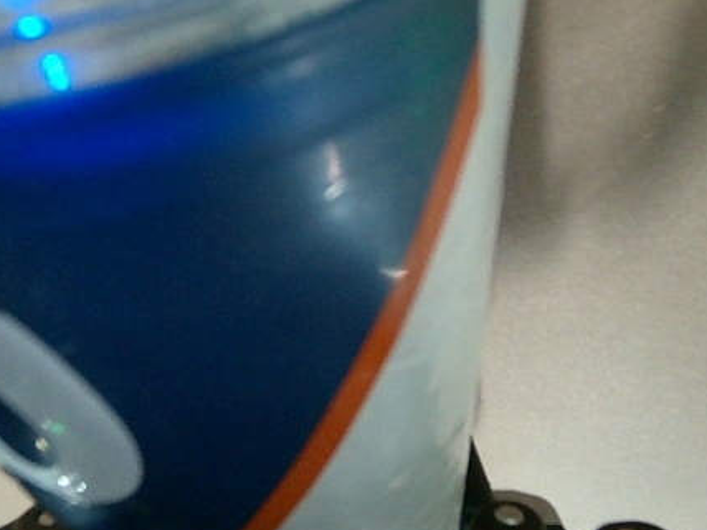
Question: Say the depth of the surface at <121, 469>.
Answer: 9.2 cm or so.

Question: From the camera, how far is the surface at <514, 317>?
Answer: Looks like 16.1 cm.

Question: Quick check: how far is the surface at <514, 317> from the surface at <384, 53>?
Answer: About 8.7 cm.

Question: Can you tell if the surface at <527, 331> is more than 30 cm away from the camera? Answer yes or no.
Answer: no

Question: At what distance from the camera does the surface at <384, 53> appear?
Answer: It's roughly 9.5 cm from the lens.

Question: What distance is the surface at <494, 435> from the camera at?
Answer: 20.9 cm.

